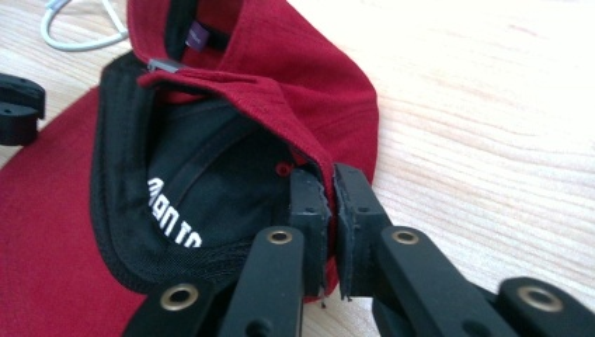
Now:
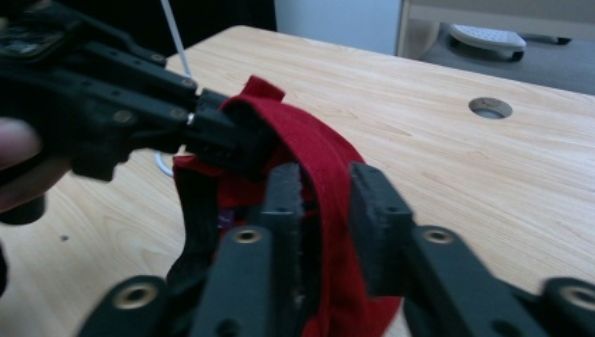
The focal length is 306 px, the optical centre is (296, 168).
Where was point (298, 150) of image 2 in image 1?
moved
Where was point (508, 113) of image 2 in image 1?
out of view
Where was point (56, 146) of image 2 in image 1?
moved
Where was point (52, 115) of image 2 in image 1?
out of view
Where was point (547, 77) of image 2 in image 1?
out of view
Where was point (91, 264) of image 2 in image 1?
out of view
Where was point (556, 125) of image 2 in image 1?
out of view
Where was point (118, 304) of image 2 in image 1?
on the gripper
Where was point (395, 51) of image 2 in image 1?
out of view
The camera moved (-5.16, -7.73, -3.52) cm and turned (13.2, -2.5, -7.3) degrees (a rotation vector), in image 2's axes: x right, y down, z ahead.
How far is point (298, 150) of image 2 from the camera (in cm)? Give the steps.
Same point in image 1: it moved, so can't triangulate
Depth ≈ 11.5 cm
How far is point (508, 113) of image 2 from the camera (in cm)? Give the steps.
Same point in image 1: out of view, so can't triangulate
Depth ≈ 37.5 cm
